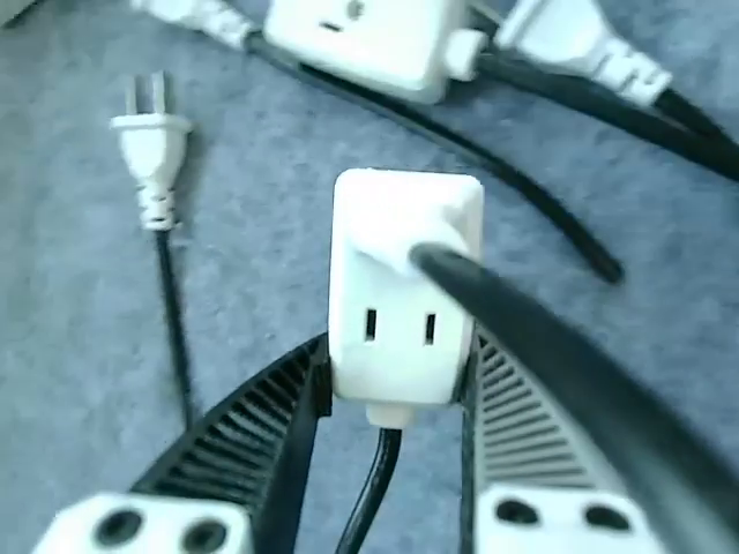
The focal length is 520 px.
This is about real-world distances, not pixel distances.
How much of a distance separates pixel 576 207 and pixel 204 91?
122 millimetres

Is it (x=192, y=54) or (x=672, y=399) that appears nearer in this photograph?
(x=672, y=399)

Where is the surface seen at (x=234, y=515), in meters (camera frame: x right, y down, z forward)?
(-0.019, 0.033, 0.074)

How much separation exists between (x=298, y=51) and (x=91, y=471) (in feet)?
0.592

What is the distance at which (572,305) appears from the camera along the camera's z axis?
5.36 inches

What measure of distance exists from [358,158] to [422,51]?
0.038m

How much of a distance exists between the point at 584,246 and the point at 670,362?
0.116 feet

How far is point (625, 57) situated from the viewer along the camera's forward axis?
0.118m

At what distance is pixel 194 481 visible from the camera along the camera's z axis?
3.27 inches

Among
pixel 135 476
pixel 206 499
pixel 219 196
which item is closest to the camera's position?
pixel 206 499

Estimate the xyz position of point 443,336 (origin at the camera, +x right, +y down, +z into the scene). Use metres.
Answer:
(0.016, 0.013, 0.112)

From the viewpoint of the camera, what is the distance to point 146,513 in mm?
73

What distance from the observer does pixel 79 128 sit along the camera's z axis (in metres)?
0.195

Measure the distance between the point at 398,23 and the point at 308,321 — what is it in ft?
0.292

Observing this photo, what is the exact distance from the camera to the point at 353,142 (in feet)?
0.507

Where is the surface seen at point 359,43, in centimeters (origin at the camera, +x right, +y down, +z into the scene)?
(-0.2, -5.9, 13.1)

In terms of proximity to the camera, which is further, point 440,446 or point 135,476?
point 135,476

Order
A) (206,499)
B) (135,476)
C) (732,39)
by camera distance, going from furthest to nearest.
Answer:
(135,476), (732,39), (206,499)

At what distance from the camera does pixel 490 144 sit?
0.140 metres

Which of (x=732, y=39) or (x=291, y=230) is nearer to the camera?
(x=732, y=39)

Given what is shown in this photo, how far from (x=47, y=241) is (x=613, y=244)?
20.3cm

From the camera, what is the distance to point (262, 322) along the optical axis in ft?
0.566

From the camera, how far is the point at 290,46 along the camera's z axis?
14.0cm
